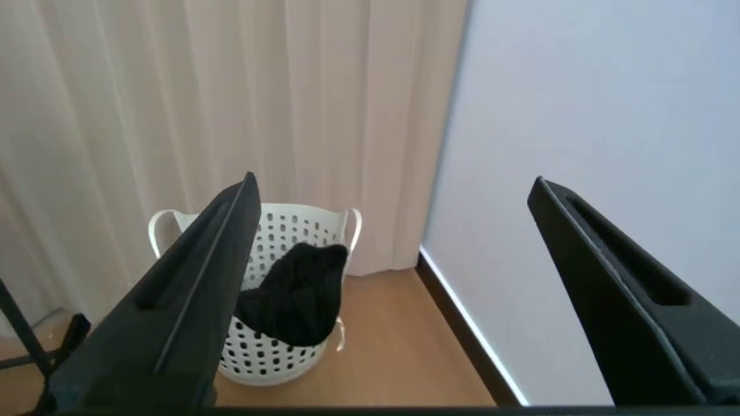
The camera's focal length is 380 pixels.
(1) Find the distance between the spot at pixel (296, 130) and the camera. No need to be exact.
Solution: About 36 inches.
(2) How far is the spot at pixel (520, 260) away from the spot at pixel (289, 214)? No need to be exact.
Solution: About 24 inches.
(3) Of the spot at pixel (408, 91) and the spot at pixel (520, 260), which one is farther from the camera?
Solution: The spot at pixel (408, 91).
